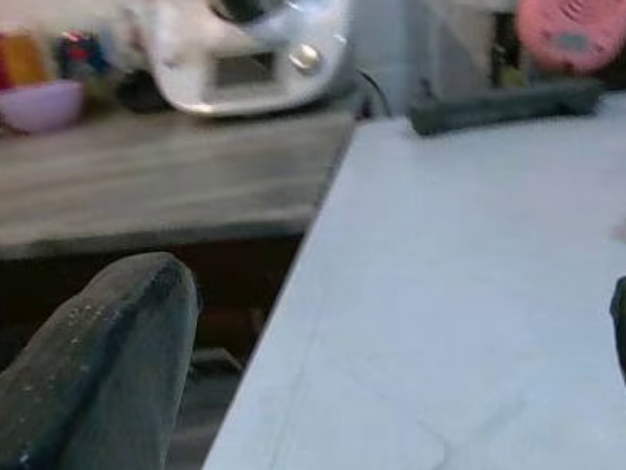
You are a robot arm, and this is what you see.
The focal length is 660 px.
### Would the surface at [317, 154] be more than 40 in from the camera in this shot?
no

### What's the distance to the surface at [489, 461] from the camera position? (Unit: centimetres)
~22.7 cm

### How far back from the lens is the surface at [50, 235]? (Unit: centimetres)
~56.5 cm

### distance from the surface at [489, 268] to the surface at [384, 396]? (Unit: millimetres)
~133 mm

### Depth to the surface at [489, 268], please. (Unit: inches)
~14.7 in

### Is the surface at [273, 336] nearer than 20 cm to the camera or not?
no

